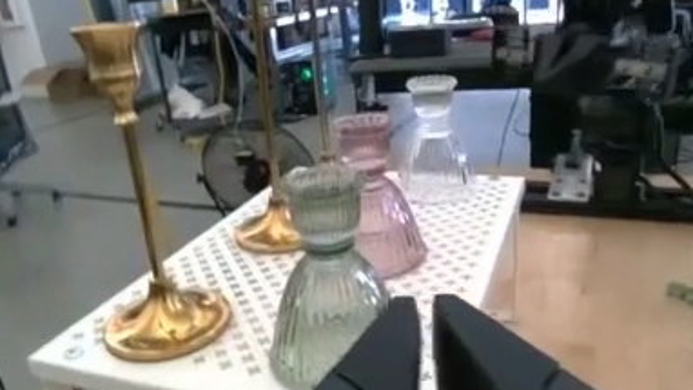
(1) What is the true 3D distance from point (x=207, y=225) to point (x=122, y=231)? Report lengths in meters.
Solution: That's roughly 0.461 meters.
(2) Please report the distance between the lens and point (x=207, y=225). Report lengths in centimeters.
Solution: Somewhere near 297.9 centimeters.
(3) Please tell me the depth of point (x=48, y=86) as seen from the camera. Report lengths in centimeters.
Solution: Around 551.8 centimeters.
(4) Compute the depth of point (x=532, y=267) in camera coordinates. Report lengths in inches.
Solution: About 24.5 inches.
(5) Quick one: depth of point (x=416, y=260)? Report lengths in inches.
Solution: Roughly 14.2 inches.
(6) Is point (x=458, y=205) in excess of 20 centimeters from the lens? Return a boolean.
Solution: True
